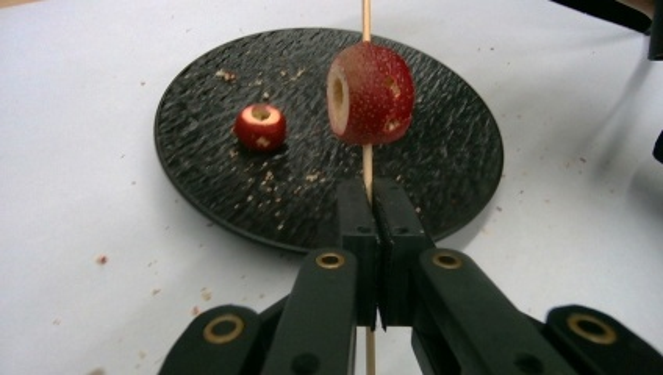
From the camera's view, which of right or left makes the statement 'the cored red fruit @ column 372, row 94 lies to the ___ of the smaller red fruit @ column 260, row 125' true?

right

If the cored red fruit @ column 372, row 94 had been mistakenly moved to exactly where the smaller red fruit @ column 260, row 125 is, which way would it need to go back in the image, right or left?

right

